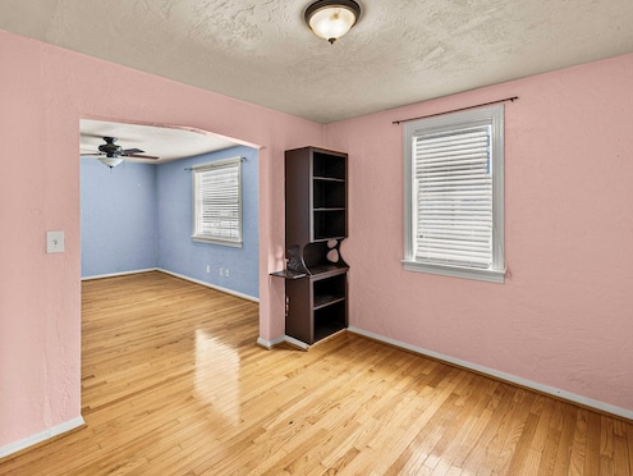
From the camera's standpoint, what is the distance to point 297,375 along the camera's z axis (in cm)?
282

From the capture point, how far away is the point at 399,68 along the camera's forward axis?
2.41m

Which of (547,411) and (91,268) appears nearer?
(547,411)

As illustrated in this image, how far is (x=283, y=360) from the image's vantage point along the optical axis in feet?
10.1

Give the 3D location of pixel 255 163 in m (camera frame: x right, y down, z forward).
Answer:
(-0.97, -1.16, 4.97)

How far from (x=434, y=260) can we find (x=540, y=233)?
83cm

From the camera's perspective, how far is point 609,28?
1989mm

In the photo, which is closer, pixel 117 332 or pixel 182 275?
pixel 117 332

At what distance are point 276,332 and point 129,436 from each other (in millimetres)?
1661

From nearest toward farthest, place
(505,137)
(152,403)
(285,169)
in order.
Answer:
(152,403)
(505,137)
(285,169)

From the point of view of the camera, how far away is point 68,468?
1.70 meters

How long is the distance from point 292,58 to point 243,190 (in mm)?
3144

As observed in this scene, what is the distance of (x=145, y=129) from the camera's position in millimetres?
4036

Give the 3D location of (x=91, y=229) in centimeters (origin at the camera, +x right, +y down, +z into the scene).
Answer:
(-451, -17, 617)

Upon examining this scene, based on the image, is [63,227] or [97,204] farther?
[97,204]

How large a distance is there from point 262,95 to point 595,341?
3121mm

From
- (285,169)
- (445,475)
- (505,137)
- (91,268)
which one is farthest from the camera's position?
(91,268)

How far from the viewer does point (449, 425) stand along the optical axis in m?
2.27

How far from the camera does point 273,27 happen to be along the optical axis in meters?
1.79

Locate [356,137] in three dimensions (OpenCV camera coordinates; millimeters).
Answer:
(409, -1104, 3639)

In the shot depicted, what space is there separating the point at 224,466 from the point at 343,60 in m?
2.60

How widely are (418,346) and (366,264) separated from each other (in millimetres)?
939

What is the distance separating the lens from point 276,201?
3.34 metres
